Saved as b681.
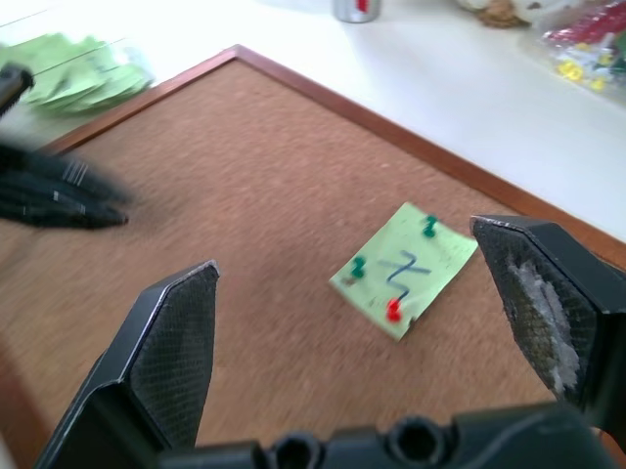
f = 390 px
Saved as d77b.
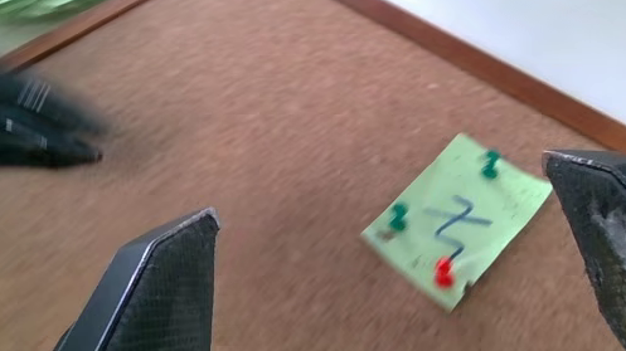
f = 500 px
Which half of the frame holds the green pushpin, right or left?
right

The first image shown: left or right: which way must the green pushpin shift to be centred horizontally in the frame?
left

